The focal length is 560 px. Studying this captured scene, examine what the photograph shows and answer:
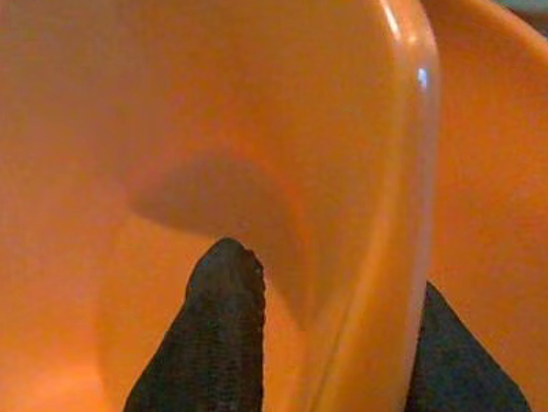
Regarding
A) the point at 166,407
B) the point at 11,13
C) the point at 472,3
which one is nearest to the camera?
the point at 166,407

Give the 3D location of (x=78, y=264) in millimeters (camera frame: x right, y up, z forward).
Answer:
(-67, -20, 185)

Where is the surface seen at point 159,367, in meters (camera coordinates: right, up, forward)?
(-0.014, -0.020, 0.067)

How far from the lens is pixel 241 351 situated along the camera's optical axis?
0.217 feet

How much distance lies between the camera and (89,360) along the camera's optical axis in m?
0.184

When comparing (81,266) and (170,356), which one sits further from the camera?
(81,266)

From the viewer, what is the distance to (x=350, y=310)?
62mm

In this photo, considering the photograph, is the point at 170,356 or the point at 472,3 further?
the point at 472,3

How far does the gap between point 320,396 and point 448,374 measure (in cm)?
1.5

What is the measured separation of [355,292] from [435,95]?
23mm

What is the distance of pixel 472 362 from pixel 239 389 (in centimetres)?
2.7

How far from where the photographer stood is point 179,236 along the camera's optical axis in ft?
0.524

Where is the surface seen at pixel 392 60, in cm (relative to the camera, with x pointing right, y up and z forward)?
(1.3, 1.6, 6.2)

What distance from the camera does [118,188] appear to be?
17.7 centimetres

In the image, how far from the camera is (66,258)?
0.186 metres

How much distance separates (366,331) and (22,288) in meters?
0.163

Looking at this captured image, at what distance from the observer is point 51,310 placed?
0.188 meters

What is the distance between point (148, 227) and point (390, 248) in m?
0.122

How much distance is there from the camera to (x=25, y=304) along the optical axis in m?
0.189

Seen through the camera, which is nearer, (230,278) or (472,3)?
(230,278)

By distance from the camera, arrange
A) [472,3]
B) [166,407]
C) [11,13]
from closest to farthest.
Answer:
[166,407]
[472,3]
[11,13]

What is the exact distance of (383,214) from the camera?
0.199ft
